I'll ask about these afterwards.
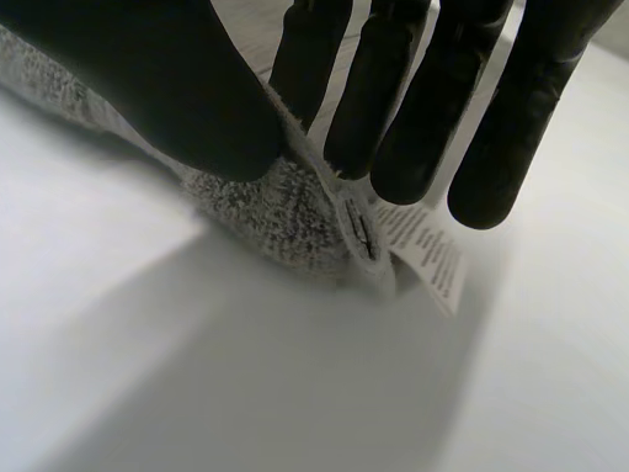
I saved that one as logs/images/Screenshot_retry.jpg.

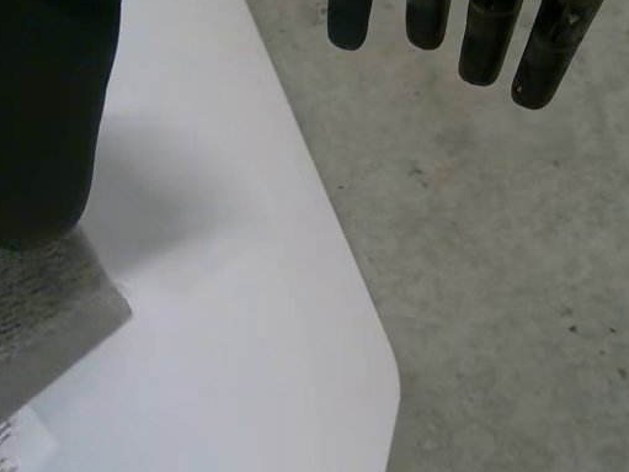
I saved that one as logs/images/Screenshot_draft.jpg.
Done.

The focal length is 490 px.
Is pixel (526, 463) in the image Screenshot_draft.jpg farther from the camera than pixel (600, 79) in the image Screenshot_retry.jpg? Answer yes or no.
yes
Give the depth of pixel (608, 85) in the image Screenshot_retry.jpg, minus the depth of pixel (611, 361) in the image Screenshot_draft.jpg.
-0.072 meters
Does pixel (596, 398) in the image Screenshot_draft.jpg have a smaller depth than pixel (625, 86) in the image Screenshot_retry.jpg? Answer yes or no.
no
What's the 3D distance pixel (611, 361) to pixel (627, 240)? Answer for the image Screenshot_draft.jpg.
0.143 meters
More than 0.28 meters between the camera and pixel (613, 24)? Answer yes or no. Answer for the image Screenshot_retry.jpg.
yes
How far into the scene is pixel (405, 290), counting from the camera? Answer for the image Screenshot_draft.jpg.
0.584 meters
